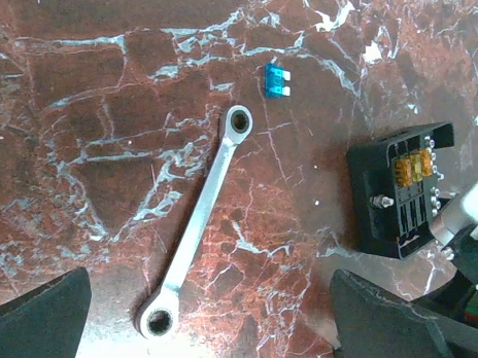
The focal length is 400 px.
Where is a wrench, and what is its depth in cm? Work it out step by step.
Pixel: (156, 319)
Edge pixels: (149, 339), (248, 110)
Span in pixels = √((248 − 149)² + (339 − 110)²) = 249 px
Actual span ≈ 13.7 cm
Distance from the camera = focal length × actual span / span in pixels = 400 × 13.7 / 249 = 22.0 cm
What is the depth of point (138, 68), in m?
0.200
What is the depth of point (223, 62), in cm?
22.6
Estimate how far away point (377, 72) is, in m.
0.300
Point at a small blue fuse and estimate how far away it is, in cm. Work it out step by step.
Pixel: (277, 75)
Edge pixels: (277, 66), (277, 97)
Span in pixels = 97 − 66 = 31 px
Actual span ≈ 1.8 cm
Distance from the camera = focal length × actual span / span in pixels = 400 × 1.8 / 31 = 23.2 cm
